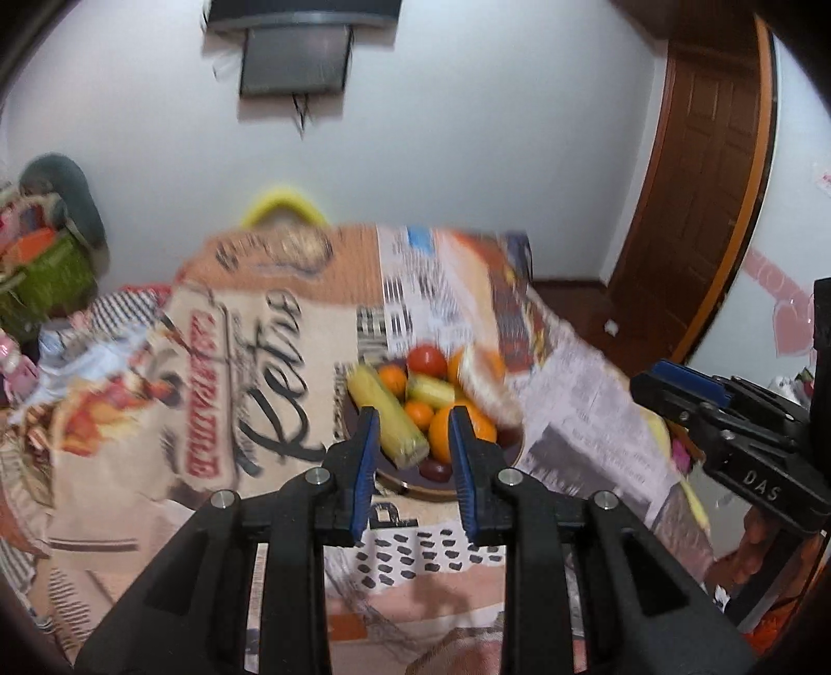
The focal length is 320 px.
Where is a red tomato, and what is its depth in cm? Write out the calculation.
Pixel: (426, 360)
Endpoints: (407, 355), (447, 364)
Span in pixels = sqrt((447 - 407)**2 + (364 - 355)**2) = 41 px
Actual span ~ 4.6 cm
Distance = focal length * actual span / span in pixels = 320 * 4.6 / 41 = 35.9 cm
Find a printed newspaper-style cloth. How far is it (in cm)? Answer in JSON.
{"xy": [218, 374], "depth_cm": 33.0}
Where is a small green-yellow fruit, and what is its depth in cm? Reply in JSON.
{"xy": [430, 390], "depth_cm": 32.8}
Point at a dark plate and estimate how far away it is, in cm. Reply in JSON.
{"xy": [512, 450], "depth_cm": 29.8}
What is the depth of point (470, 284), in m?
0.54
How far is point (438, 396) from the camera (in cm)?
32.5
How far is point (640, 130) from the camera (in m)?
1.37
